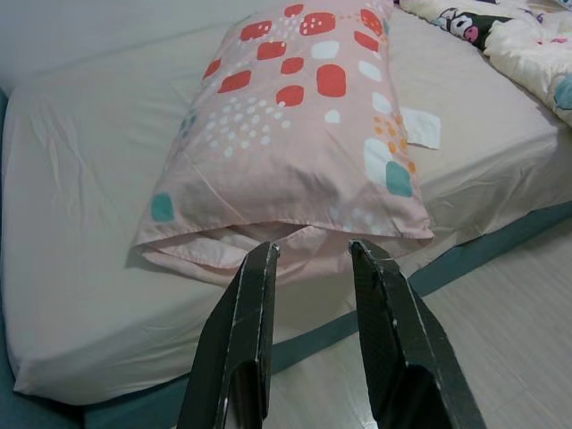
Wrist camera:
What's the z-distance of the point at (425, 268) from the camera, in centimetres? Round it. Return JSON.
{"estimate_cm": 85}
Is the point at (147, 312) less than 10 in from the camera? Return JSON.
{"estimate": false}
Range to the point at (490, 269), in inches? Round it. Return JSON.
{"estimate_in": 41}
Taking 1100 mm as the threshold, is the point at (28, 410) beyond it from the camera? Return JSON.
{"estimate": false}
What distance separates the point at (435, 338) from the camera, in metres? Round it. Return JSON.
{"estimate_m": 0.07}
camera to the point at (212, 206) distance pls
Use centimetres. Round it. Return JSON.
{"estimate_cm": 53}
